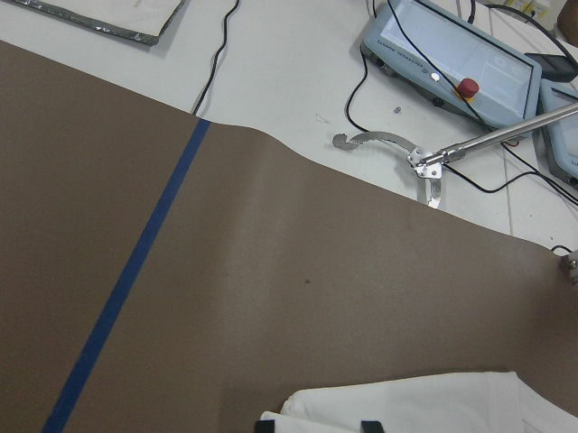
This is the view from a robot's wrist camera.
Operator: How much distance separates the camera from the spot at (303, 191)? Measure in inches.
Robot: Looks like 14.1 in.
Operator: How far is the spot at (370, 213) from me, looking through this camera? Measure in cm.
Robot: Around 36.9 cm.
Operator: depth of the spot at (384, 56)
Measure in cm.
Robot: It's roughly 63.7 cm from the lens.
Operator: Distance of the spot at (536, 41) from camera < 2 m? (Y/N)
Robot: Y
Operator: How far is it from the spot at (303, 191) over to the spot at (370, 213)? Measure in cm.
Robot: approx 6.3 cm
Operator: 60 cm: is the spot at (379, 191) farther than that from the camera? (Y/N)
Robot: N
